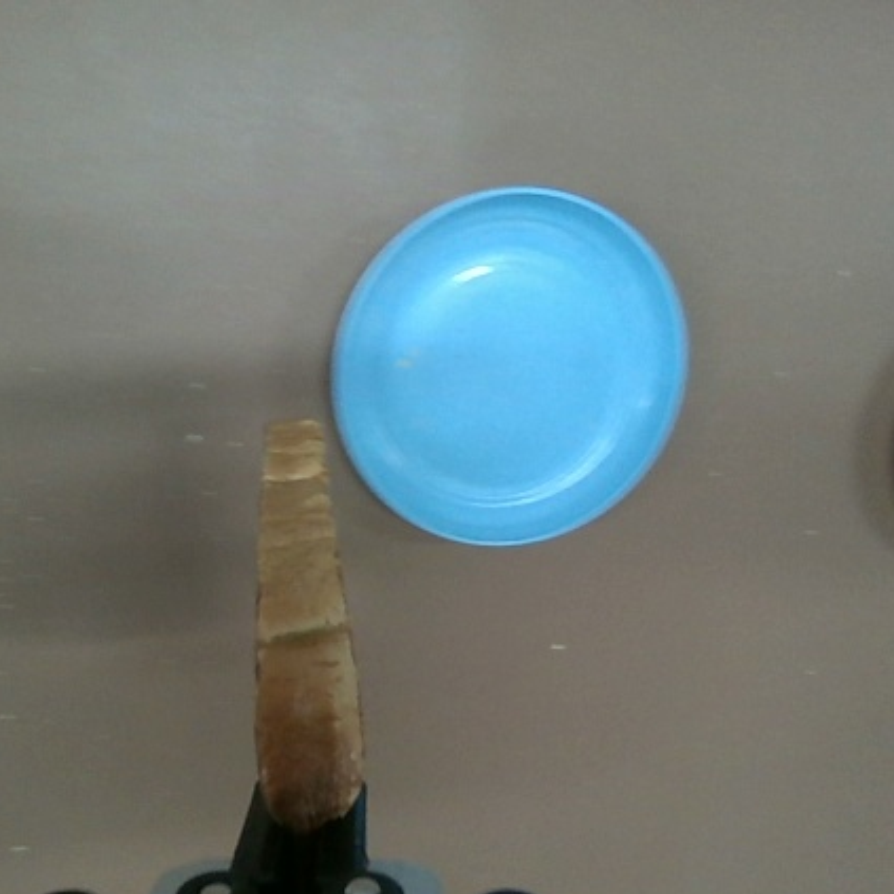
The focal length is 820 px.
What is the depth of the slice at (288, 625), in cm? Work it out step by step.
Real size: about 1.6 cm
Endpoints: (256, 625), (349, 625)
Size in pixels = 349 - 256 = 93 px
Distance = focal length * real size / size in pixels = 820 * 1.6 / 93 = 14.1 cm
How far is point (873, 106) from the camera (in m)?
0.454
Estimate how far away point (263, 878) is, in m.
0.125
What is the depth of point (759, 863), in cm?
62.6
